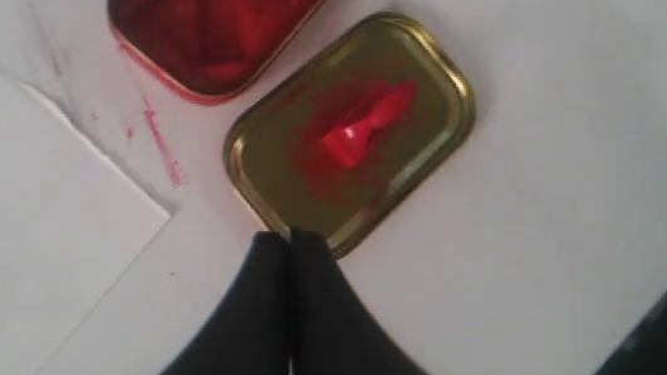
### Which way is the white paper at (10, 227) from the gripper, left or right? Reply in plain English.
From the hand's current position, the white paper at (10, 227) is to the left.

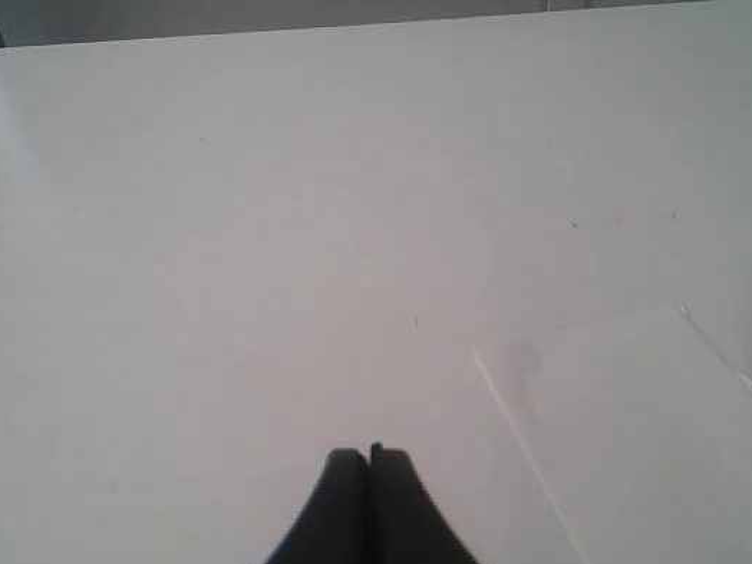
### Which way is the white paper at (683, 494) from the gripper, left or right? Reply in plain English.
From the hand's current position, the white paper at (683, 494) is to the right.

